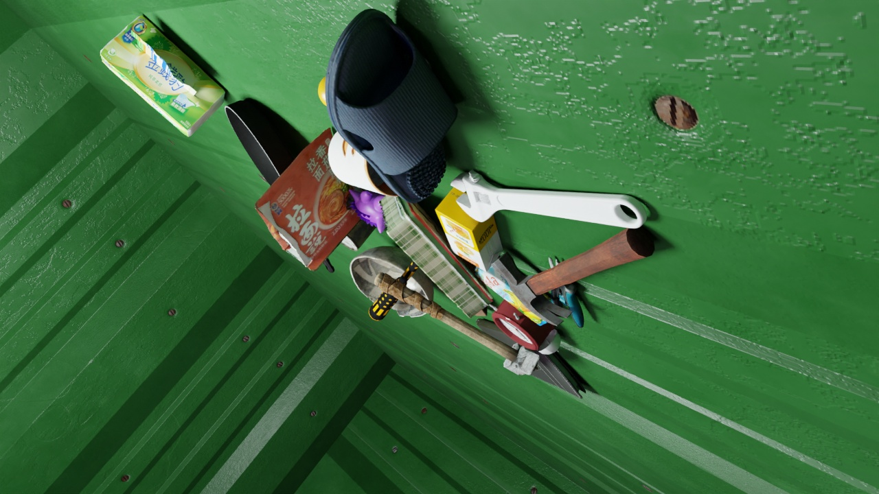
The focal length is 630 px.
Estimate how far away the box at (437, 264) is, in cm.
93.0
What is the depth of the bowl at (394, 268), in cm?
124.1
